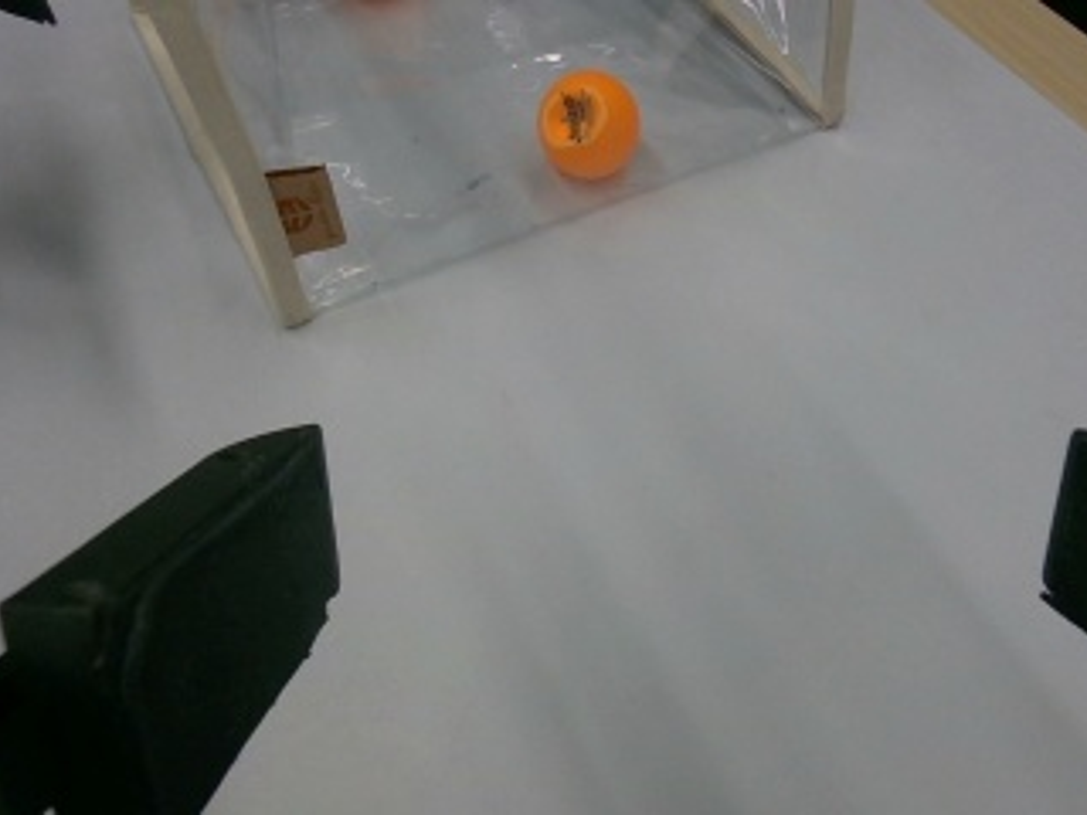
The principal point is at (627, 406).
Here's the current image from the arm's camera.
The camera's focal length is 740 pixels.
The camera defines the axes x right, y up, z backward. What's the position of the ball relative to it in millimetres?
[-14, 106, -274]
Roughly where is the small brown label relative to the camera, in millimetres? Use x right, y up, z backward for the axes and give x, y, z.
[-100, 61, -227]
